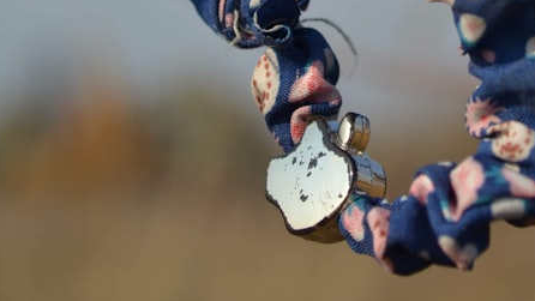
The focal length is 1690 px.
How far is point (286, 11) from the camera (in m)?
0.207
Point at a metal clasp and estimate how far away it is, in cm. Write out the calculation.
Position in the image: (324, 176)
Endpoints: (287, 228), (366, 118)
Size in pixels = sqrt((366 - 287)**2 + (228 - 118)**2) = 135 px
Physical size ~ 1.6 cm
Depth = focal length * physical size / size in pixels = 1690 * 1.6 / 135 = 20.0 cm
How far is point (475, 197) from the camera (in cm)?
17.9
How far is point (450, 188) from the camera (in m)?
0.184
